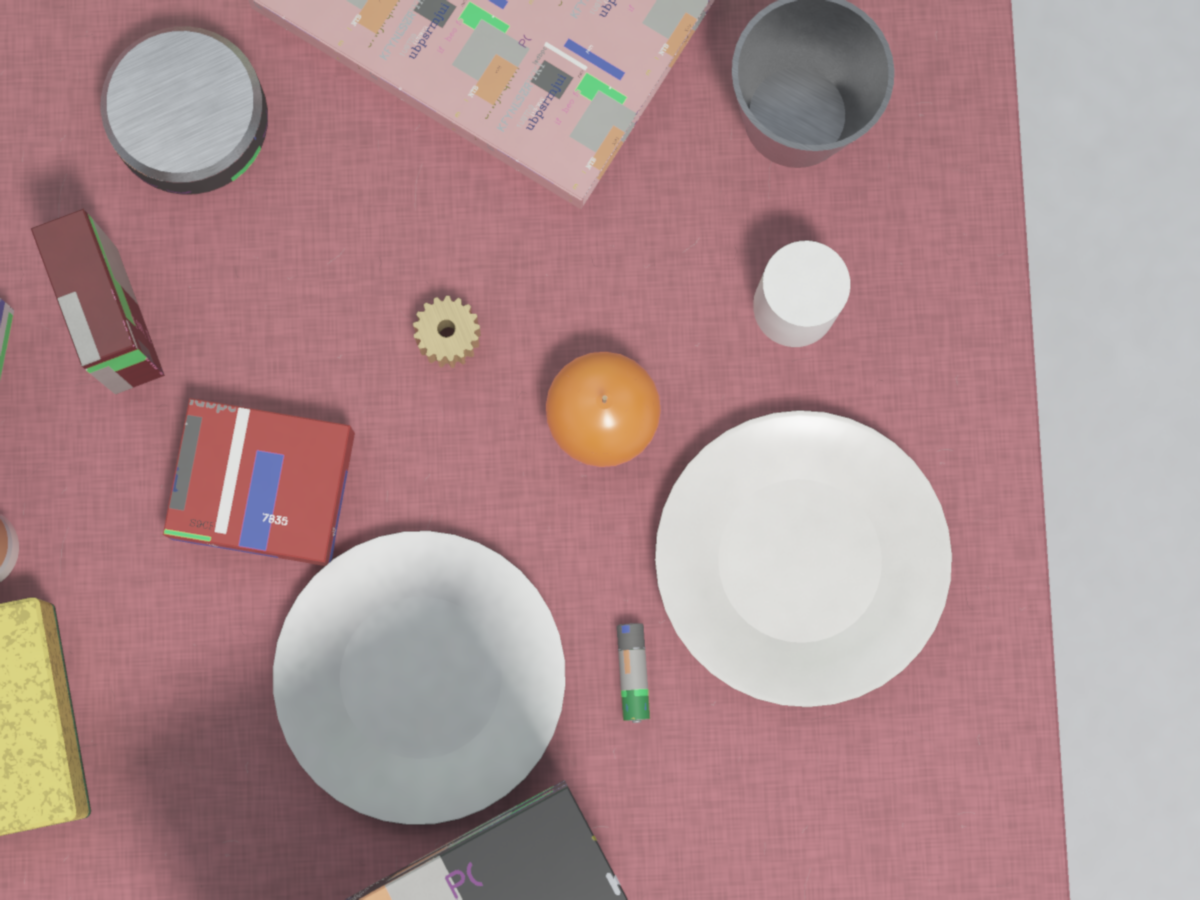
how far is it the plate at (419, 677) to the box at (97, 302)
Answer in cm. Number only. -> 25.4
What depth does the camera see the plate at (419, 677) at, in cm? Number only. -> 116.7
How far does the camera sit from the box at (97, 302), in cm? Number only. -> 110.6
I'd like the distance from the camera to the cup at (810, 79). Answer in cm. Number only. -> 121.6
